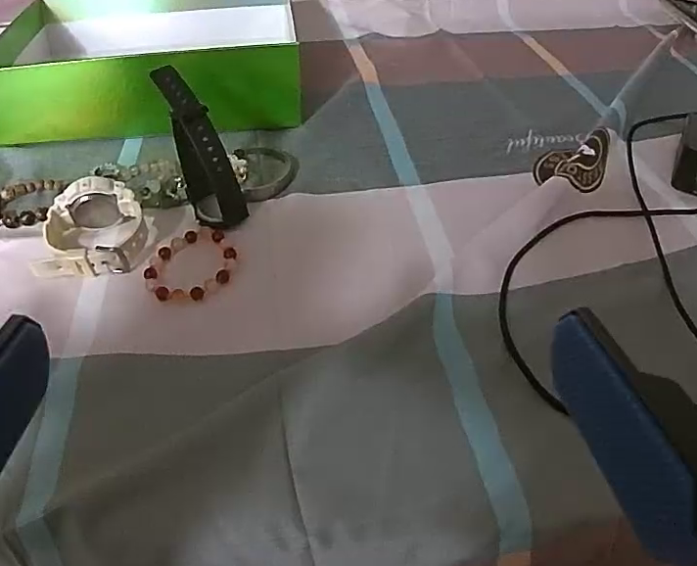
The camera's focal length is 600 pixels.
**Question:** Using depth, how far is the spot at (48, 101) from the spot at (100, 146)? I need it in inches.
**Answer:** About 2 in apart.

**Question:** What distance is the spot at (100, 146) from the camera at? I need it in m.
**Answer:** That's 0.45 m.

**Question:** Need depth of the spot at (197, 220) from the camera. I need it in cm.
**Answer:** About 39 cm.

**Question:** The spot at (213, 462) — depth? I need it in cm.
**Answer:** 26 cm from the camera.

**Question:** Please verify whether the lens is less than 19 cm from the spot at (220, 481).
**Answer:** no

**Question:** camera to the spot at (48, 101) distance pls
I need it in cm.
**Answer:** Close to 42 cm.

